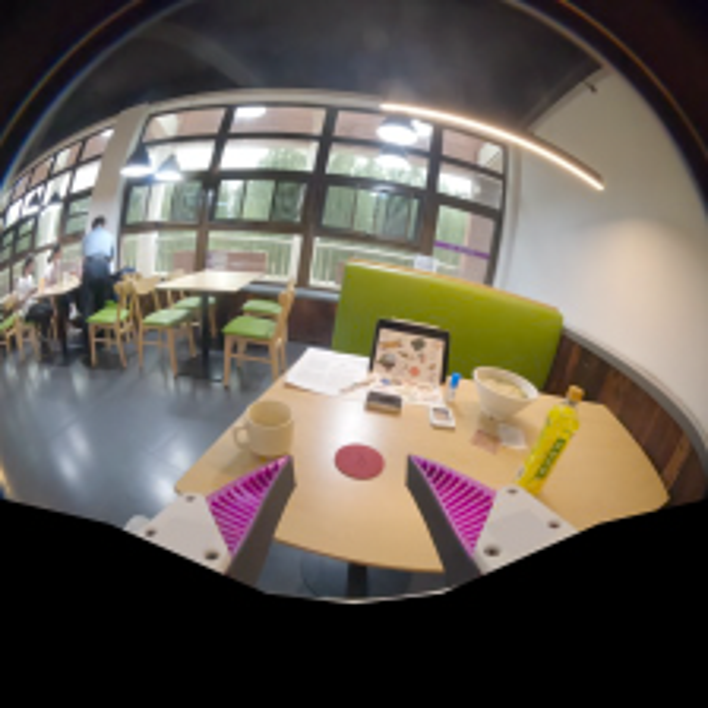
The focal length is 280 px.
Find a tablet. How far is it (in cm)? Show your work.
Position in the image: (402, 349)
Edges: (373, 344), (447, 359)
Size in pixels = sqrt((447 - 373)^2 + (359 - 344)^2) = 76 px
Real size: about 24.8 cm
Distance = focal length * real size / size in pixels = 280 * 24.8 / 76 = 91.4 cm
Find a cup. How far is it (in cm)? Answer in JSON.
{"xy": [263, 415], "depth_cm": 48.9}
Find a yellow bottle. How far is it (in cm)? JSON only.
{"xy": [561, 425], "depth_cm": 34.9}
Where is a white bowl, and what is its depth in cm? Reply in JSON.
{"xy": [500, 406], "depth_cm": 62.4}
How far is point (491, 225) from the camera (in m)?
2.741
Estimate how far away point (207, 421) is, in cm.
159.5
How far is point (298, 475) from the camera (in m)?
0.421
